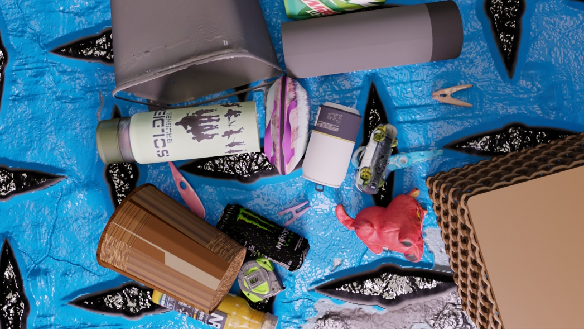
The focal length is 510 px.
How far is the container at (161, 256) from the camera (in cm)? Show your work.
Edge pixels: (110, 216), (235, 278)
Actual span parallel to the image plane ≈ 19.5 cm
Span in the image = √((235 − 110)² + (278 − 216)²) = 140 px
Depth = focal length × actual span / span in the image = 510 × 19.5 / 140 = 71.0 cm
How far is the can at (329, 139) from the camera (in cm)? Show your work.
Edge pixels: (341, 104), (318, 185)
Actual span parallel to the image plane ≈ 12.1 cm
Span in the image = √((341 − 318)² + (185 − 104)²) = 84 px
Depth = focal length × actual span / span in the image = 510 × 12.1 / 84 = 73.5 cm
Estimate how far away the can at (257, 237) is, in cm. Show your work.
Edge pixels: (220, 216), (304, 258)
Actual span parallel to the image plane ≈ 13.9 cm
Span in the image = √((304 − 220)² + (258 − 216)²) = 94 px
Depth = focal length × actual span / span in the image = 510 × 13.9 / 94 = 75.4 cm
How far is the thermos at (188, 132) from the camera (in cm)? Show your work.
Edge pixels: (96, 143), (258, 126)
Actual span parallel to the image plane ≈ 23.8 cm
Span in the image = √((258 − 96)² + (143 − 126)²) = 163 px
Depth = focal length × actual span / span in the image = 510 × 23.8 / 163 = 74.5 cm
